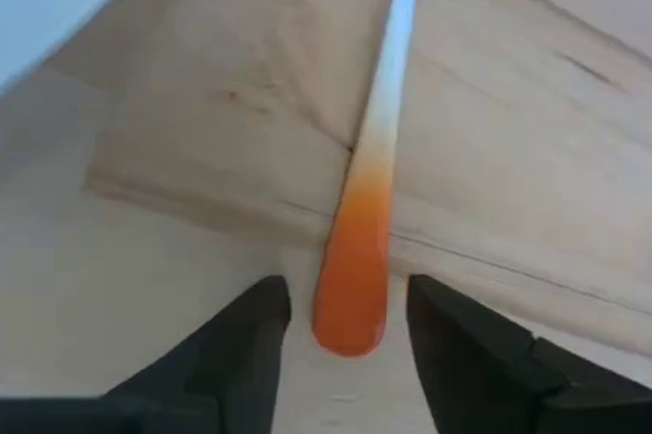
EE-frame delta to the thin white-shafted utensil near (394, 39)	right 1.0 centimeters; up 5.3 centimeters; forward 1.5 centimeters
